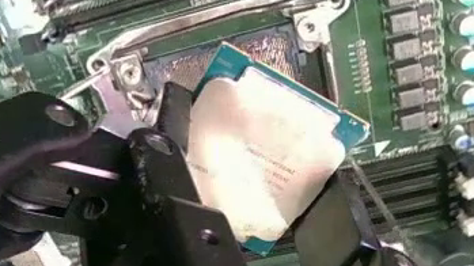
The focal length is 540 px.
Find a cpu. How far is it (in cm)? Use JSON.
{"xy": [266, 160], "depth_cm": 13.9}
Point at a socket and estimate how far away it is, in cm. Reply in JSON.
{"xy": [260, 38], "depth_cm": 20.4}
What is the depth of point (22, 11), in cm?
19.2
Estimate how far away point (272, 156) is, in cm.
13.9
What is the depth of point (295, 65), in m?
0.209
